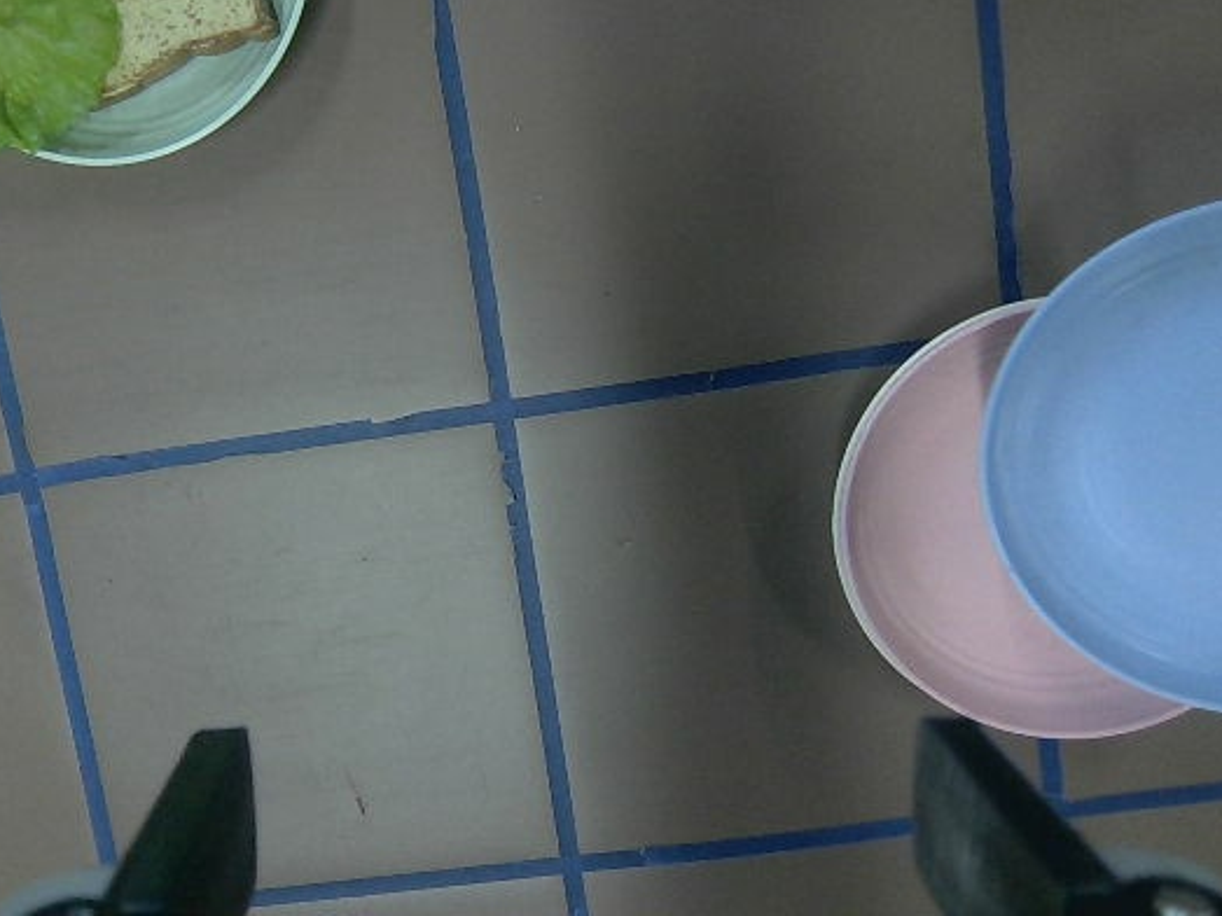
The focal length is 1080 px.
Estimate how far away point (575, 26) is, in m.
0.498
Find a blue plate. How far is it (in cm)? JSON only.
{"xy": [1106, 466], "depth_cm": 50.3}
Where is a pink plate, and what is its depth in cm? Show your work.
Pixel: (935, 599)
Edge pixels: (911, 361), (1045, 735)
Apparent size = √((1045 - 911)² + (735 - 361)²) = 397 px
Actual size ≈ 18.6 cm
Depth = focal length · actual size / apparent size = 1080 · 18.6 / 397 = 50.6 cm
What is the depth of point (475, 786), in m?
0.554
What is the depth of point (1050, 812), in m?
0.120
